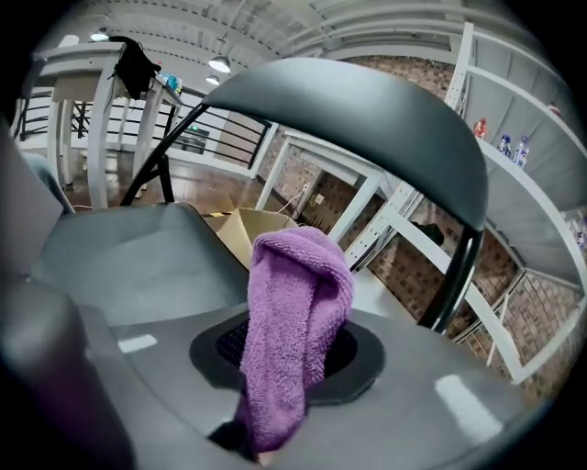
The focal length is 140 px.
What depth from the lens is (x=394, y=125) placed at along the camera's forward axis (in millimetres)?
89

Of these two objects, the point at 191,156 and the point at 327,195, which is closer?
the point at 327,195

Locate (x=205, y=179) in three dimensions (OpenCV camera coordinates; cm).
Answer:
(-98.5, -61.1, 140.2)

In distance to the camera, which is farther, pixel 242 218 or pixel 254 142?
pixel 254 142

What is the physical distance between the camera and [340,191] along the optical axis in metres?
1.24

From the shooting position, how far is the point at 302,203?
4.975ft

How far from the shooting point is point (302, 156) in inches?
36.09

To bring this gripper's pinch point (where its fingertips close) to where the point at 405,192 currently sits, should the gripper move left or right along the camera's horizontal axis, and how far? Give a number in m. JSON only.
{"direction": "right", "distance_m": 0.413}

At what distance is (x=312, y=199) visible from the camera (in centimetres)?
147.0

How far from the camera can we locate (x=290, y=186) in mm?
1753

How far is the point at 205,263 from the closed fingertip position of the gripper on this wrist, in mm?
138

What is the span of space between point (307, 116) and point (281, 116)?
39 mm

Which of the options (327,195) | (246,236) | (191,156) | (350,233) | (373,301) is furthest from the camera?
(191,156)

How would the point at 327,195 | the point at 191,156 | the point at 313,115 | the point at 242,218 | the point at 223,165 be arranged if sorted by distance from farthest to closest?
the point at 223,165 → the point at 191,156 → the point at 327,195 → the point at 242,218 → the point at 313,115

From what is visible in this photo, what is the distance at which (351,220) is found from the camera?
0.62 m

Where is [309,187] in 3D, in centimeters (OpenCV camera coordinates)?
(19.7, -48.0, 144.5)

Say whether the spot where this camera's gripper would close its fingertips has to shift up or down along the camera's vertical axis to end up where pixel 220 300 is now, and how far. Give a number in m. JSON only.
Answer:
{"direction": "down", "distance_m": 0.032}

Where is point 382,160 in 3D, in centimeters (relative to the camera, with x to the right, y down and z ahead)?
(8.1, -6.3, 10.1)

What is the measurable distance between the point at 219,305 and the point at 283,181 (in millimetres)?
1876

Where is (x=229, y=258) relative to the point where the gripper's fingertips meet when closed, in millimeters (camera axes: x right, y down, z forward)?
(-94, -10, 109)

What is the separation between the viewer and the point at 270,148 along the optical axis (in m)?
2.13

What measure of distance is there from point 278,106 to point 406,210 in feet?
3.42

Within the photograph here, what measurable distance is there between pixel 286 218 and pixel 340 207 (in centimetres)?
69.5

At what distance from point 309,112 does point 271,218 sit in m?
0.60

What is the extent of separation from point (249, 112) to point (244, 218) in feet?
1.60

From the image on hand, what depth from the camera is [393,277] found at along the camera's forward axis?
88.2 cm

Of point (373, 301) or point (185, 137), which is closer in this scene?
point (373, 301)
